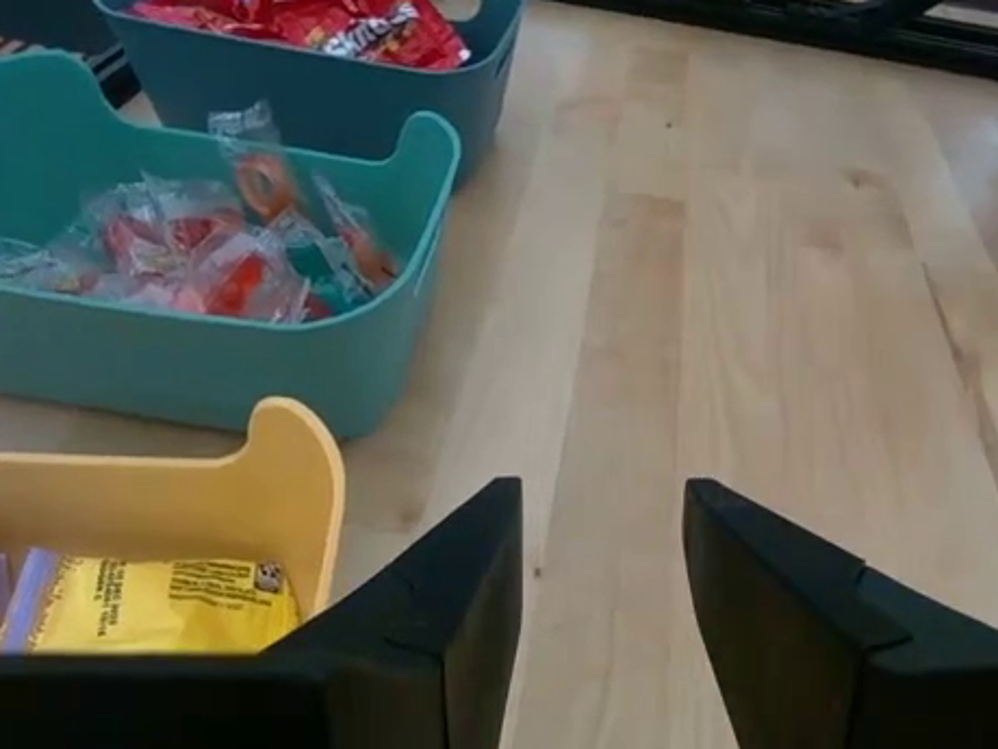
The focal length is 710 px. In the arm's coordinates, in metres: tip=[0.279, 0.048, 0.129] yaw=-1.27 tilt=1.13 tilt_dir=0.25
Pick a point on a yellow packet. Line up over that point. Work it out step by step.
Yellow packet: at (94, 604)
Where the gripper would land: below the picture
Error right in the picture: about -0.130 m
Error up in the picture: about 0.030 m
Picture right, in the arm's axes = (cos(yaw), sin(yaw)) = (cos(-1.27), sin(-1.27)) = (0.296, -0.955)
Picture up, in the arm's axes = (-sin(yaw), cos(yaw)) = (0.955, 0.296)
Move = error right * picture right + error up * picture up = -0.130 * (0.296, -0.955) + 0.030 * (0.955, 0.296) = (-0.010, 0.133) m
Goal = tip + move = (0.279, 0.048) + (-0.010, 0.133) = (0.269, 0.181) m
Length of the move = sqrt((-0.010)^2 + 0.133^2) = 0.133 m
Lined up already (within 0.02 m)? 0.133 >= 0.02, so no
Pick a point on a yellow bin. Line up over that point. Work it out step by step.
Yellow bin: at (248, 506)
Where the gripper would land: below the picture
Error right in the picture: about -0.093 m
Error up in the picture: about 0.057 m
Picture right, in the arm's axes = (cos(yaw), sin(yaw)) = (cos(-1.27), sin(-1.27)) = (0.296, -0.955)
Picture up, in the arm's axes = (-sin(yaw), cos(yaw)) = (0.955, 0.296)
Move = error right * picture right + error up * picture up = -0.093 * (0.296, -0.955) + 0.057 * (0.955, 0.296) = (0.027, 0.106) m
Goal = tip + move = (0.279, 0.048) + (0.027, 0.106) = (0.306, 0.154) m
Length of the move = sqrt(0.027^2 + 0.106^2) = 0.109 m
Lined up already (within 0.02 m)? 0.109 >= 0.02, so no
